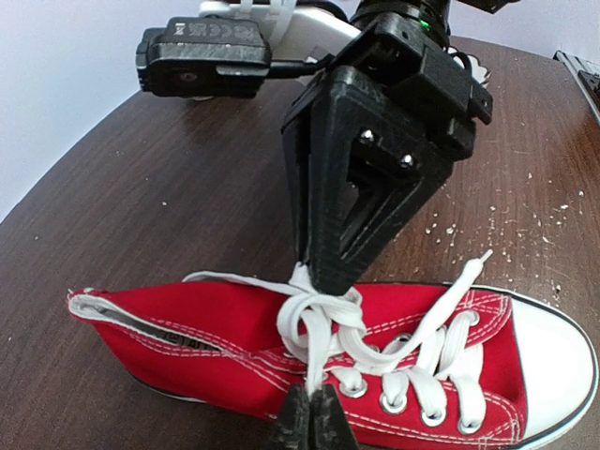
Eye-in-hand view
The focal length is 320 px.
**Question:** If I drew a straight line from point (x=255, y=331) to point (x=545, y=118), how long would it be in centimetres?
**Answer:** 36.7 centimetres

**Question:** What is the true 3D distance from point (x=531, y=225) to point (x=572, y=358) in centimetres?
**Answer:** 12.4 centimetres

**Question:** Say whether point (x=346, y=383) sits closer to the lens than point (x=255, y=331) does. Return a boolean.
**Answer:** True

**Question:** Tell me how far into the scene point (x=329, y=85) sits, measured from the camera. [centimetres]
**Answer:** 11.4 centimetres

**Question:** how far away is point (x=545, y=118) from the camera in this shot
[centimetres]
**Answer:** 27.2 centimetres

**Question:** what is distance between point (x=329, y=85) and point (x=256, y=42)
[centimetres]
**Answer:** 3.4 centimetres

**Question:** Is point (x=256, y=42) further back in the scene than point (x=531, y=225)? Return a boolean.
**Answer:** False

